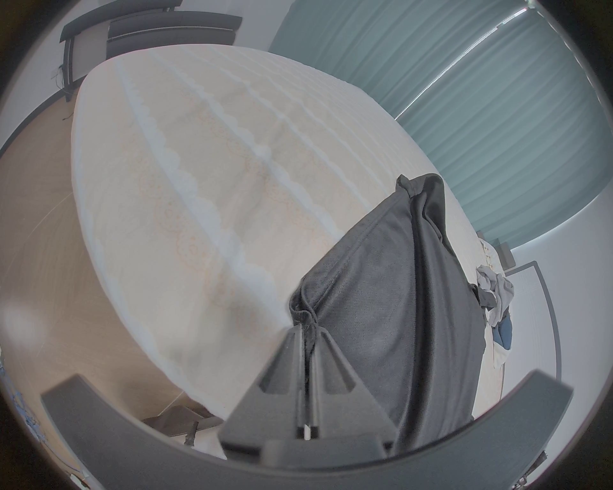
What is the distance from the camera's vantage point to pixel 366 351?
101mm

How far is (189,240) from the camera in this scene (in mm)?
84

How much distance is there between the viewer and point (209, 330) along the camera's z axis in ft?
0.238

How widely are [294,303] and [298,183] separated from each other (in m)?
0.101

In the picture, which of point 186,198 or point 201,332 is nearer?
point 201,332

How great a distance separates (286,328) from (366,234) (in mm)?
109

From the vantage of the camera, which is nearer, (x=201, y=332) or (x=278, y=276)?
(x=201, y=332)

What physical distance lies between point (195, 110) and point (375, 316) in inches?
10.00

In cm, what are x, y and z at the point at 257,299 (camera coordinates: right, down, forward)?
(-2.7, 3.2, 9.0)

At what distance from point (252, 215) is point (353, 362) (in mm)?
121

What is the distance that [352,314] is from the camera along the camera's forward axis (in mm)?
108

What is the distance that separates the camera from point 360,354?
97 mm

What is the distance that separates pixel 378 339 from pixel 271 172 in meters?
0.160

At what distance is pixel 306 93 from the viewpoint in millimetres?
262

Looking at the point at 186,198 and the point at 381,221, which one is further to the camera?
the point at 381,221

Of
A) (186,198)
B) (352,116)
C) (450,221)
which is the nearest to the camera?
(186,198)

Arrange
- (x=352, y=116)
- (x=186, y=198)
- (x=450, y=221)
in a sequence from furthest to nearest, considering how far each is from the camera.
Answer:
(x=450, y=221) > (x=352, y=116) > (x=186, y=198)

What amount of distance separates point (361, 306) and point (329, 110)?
347mm

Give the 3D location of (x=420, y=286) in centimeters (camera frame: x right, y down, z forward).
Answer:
(13.4, 4.9, 16.5)

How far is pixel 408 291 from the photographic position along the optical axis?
5.93 inches

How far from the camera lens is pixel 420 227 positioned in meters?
0.212

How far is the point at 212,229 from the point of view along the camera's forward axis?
0.304 ft

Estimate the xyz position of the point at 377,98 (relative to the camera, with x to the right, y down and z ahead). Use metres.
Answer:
(0.615, -1.243, 1.049)
